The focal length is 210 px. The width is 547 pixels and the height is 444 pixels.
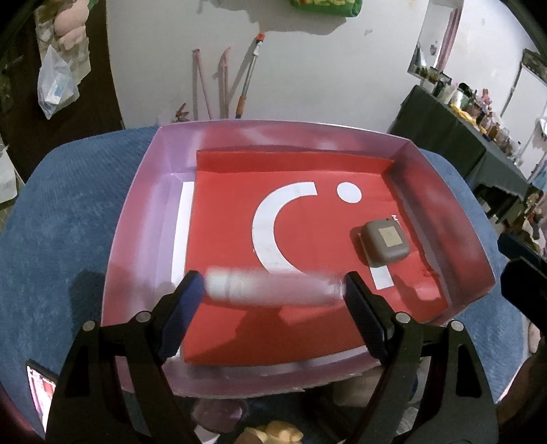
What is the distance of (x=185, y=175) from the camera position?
0.757 feet

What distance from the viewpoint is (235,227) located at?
0.200 m

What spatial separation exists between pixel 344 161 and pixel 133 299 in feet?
0.850

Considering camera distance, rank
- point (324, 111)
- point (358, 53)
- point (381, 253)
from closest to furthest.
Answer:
point (381, 253) < point (358, 53) < point (324, 111)

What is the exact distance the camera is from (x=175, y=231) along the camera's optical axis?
19.0 cm

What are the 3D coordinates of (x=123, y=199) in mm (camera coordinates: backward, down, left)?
(-201, -24, 171)

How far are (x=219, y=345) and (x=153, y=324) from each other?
89mm

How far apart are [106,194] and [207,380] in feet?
0.763

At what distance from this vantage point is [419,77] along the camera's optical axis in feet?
2.786

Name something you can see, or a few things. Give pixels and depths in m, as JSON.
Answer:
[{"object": "pink-walled box", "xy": [137, 205], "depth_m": 0.139}, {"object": "white tube", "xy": [270, 286], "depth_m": 0.116}, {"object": "taupe square case", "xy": [386, 243], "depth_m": 0.183}]

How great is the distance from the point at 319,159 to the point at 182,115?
3.818 feet

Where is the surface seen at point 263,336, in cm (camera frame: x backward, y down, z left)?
(-14.3, 8.8, 0.6)

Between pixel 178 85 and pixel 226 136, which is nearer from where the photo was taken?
pixel 226 136

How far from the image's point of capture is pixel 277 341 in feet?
0.465

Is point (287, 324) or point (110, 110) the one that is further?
point (110, 110)

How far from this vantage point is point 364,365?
109mm

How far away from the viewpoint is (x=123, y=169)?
0.750 feet

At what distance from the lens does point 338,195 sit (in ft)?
0.776
